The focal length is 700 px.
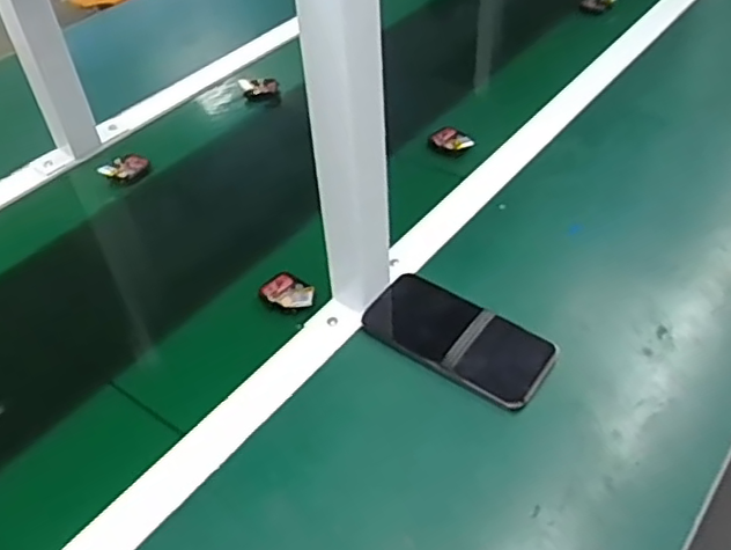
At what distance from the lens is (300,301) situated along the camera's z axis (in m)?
0.628

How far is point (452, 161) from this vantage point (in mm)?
776

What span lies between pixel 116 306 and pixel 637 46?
787 mm

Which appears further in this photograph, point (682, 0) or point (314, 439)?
point (682, 0)

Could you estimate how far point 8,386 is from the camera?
1.021 m

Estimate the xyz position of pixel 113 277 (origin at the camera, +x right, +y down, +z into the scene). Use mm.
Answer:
(-341, 3, 953)

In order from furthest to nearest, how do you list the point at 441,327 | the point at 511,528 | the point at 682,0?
1. the point at 682,0
2. the point at 441,327
3. the point at 511,528

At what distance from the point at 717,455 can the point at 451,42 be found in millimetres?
1069

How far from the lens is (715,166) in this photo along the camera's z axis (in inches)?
28.03

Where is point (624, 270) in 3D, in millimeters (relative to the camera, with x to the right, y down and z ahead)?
(238, -4, 648)

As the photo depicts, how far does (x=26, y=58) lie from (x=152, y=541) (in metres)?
0.521

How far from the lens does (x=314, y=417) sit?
54.2 centimetres

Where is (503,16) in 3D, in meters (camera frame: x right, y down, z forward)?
(0.273, -0.509, 1.388)

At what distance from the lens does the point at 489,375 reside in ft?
1.864

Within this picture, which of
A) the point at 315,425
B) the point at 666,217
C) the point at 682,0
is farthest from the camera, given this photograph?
the point at 682,0

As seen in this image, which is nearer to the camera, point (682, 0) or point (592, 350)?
point (592, 350)

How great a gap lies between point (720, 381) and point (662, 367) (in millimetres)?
49

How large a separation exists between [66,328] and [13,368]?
0.325 feet

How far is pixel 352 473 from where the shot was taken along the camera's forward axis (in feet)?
1.683

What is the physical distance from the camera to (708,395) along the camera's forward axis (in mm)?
555

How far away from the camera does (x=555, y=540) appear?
0.474 metres

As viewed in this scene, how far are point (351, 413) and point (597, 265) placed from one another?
27.6 cm
